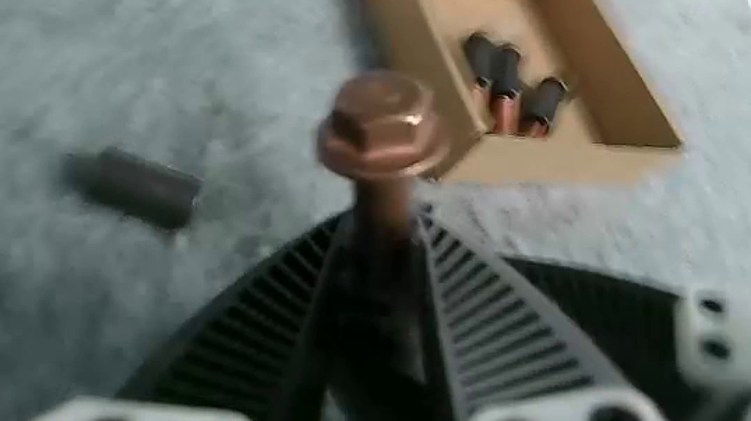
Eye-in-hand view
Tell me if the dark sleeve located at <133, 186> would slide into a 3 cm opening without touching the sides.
Yes.
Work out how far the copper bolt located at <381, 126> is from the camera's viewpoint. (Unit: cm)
10.3 cm.
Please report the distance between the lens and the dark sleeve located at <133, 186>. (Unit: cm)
20.5 cm.
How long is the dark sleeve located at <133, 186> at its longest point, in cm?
4.6 cm.
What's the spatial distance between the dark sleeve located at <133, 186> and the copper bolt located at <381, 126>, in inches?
5.2 in.
